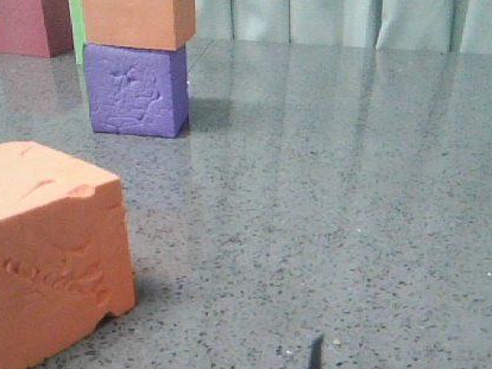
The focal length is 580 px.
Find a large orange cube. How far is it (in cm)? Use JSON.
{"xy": [124, 21], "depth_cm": 37.8}
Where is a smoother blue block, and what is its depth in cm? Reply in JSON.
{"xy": [134, 86], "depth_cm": 40.0}
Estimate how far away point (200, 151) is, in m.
0.40
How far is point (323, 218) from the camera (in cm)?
32.5
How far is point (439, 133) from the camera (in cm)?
45.8
